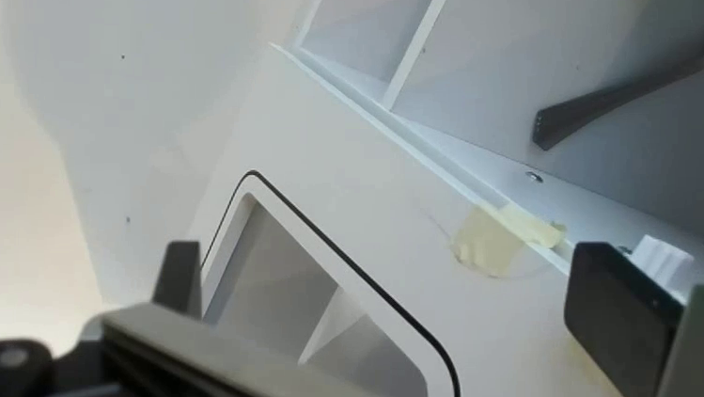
[request] The spot at pixel (148, 275) and the spot at pixel (79, 203): distance, in centimeters? Tell me briefly.
[reply] About 8 cm.
[request] How far is the spot at pixel (123, 7) away from the spot at pixel (649, 49), in centimeters? Tell me briefly.
[reply] Looks like 30 cm.
[request] Checking: how far is the spot at pixel (170, 66) from the spot at pixel (279, 0), in centimeters? Tell me briefly.
[reply] I get 8 cm.
[request] Work out how far the spot at pixel (79, 203) is from the camera's viewpoint. Give it in centimeters. Tell me briefly.
[reply] Roughly 45 cm.
